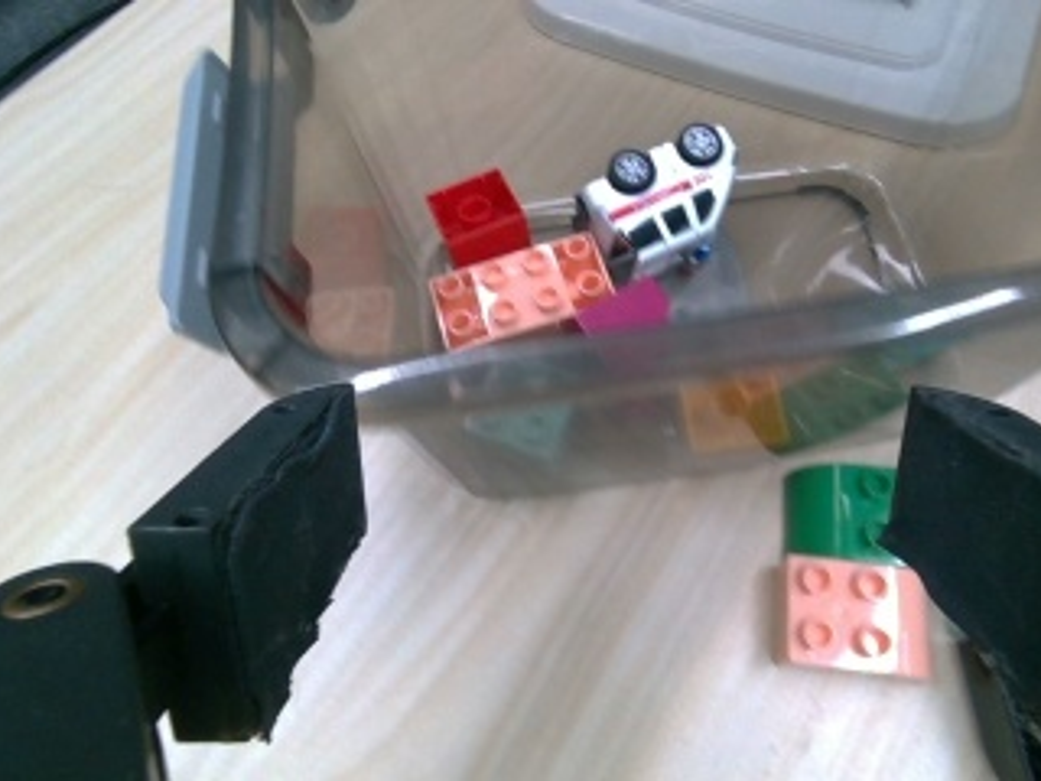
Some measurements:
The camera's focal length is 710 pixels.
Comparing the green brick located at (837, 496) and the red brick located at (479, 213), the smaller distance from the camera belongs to the green brick.
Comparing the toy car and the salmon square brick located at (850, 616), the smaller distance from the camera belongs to the salmon square brick.
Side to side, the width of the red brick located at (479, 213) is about 1.3 inches.
